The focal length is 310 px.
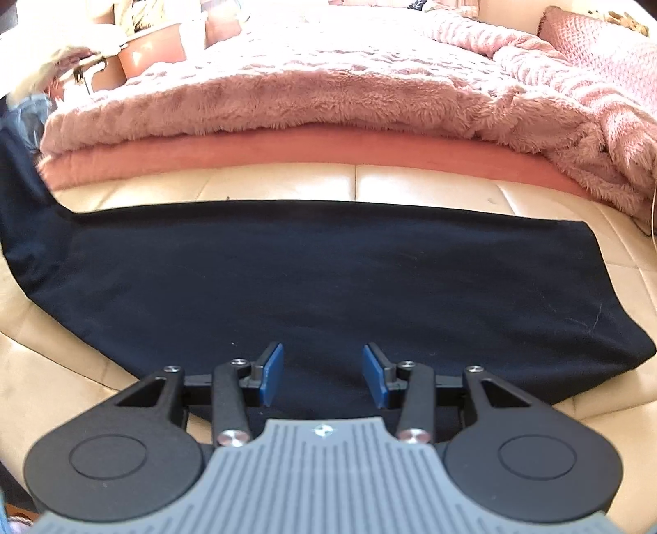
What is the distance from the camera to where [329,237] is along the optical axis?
28.1 centimetres

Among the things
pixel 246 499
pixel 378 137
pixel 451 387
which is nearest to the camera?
pixel 246 499

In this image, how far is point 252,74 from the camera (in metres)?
0.398

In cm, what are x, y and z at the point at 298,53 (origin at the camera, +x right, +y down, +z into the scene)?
(-7.5, -61.1, 67.9)

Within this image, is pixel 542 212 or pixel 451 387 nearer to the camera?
pixel 451 387

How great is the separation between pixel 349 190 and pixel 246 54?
792 millimetres

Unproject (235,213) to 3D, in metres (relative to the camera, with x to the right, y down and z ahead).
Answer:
(-0.095, -0.067, 0.311)

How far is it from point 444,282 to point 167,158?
0.439m

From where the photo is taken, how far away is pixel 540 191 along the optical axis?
34.9 centimetres

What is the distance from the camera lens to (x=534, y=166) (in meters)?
0.383

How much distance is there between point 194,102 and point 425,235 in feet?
1.336

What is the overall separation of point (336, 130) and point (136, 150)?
346mm

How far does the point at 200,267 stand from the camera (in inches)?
10.42

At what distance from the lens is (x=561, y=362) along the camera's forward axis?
7.00 inches

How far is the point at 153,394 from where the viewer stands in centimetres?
7.6

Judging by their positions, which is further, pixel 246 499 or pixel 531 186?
pixel 531 186

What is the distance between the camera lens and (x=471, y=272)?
24.3 cm

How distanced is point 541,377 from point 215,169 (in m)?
0.455

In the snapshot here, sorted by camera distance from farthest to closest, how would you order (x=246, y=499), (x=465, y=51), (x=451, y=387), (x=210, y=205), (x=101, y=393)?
(x=465, y=51), (x=210, y=205), (x=101, y=393), (x=451, y=387), (x=246, y=499)

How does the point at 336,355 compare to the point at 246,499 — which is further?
the point at 336,355

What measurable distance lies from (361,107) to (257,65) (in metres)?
0.205

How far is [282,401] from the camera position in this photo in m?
0.181

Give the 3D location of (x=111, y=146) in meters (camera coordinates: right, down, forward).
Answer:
(-0.407, -0.248, 0.443)
